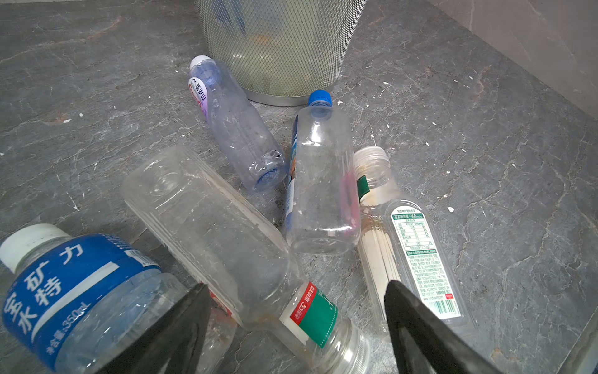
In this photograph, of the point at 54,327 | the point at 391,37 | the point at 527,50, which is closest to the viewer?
the point at 54,327

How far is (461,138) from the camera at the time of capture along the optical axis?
1.076ft

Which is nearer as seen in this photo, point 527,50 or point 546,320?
point 546,320

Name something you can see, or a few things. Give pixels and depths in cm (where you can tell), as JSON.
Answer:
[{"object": "blue-labelled bottle", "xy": [65, 285], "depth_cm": 11.6}, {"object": "large clear bottle", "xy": [210, 220]}]

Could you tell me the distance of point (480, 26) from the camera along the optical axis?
22.24 inches

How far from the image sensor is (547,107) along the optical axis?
415 millimetres

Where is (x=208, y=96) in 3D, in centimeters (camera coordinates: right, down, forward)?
(-9.7, -8.0, 22.4)

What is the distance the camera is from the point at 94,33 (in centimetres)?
31.9

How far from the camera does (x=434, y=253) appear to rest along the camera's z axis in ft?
0.534

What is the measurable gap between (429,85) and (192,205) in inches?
17.11

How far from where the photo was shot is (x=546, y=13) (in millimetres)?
468

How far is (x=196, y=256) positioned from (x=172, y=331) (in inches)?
2.86

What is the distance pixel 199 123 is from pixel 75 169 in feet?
0.419

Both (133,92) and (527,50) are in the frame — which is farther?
(527,50)

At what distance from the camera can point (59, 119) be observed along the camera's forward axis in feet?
0.783

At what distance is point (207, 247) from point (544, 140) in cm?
53.9

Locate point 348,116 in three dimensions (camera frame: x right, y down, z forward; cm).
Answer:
(7.4, -8.5, 31.5)

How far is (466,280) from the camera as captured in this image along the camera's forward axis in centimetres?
21.8
